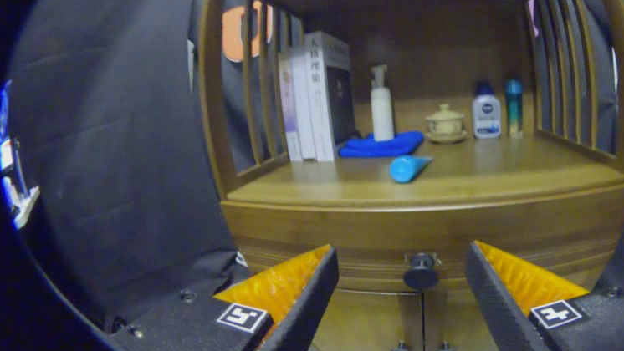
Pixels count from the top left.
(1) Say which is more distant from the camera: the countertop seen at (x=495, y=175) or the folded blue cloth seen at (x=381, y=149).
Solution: the folded blue cloth
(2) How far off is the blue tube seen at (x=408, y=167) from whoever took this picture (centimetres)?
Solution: 30.8 cm
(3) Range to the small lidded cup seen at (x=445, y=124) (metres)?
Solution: 0.462 m
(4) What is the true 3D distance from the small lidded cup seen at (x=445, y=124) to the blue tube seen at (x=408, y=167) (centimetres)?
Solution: 23.0 cm
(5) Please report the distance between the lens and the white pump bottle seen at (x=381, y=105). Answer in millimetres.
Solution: 529 mm
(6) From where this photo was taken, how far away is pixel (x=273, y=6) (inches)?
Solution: 17.6 in
